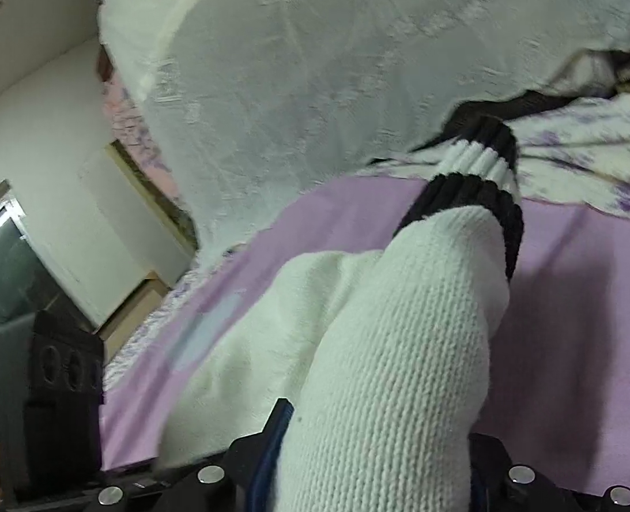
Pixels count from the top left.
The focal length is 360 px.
depth diff the spot at pixel (123, 312) - the spot at pixel (626, 258): 1.422 m
depth at the spot at pixel (270, 488): 0.076 m
distance from the spot at pixel (334, 102) to the spot at pixel (446, 327): 0.643 m
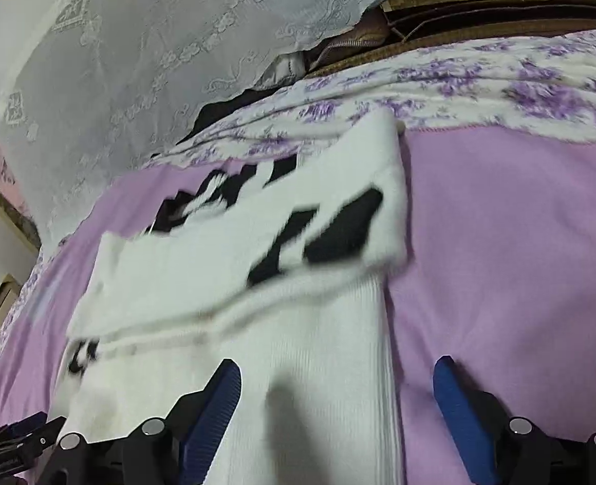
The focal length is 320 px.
depth diff the spot at pixel (362, 7) - the spot at pixel (297, 189): 0.194 m
depth at the spot at pixel (402, 458): 0.081 m
distance from the spot at pixel (185, 280) to the spot at pixel (297, 189): 0.103 m
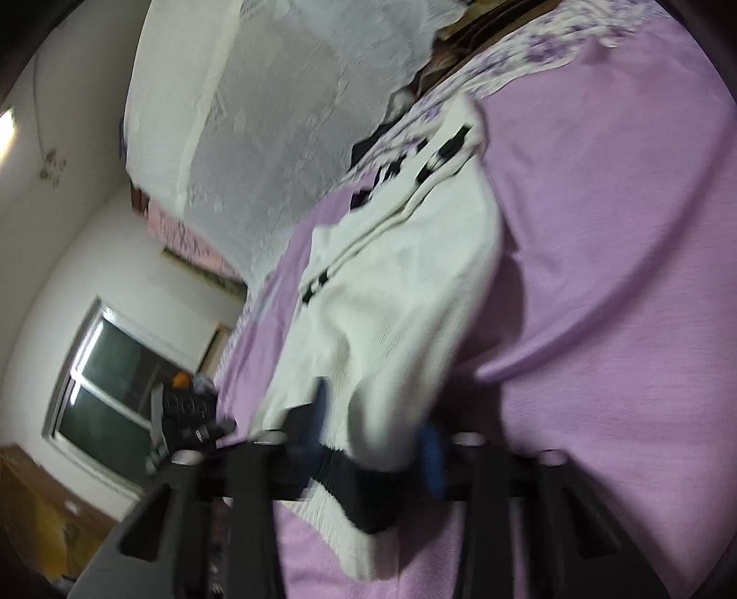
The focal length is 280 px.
depth diff the spot at pixel (214, 247) - the spot at pixel (491, 189): 1.115 m
depth at the spot at pixel (178, 263): 1.733 m
distance from the spot at pixel (211, 350) to the spot at pixel (420, 191): 1.949 m
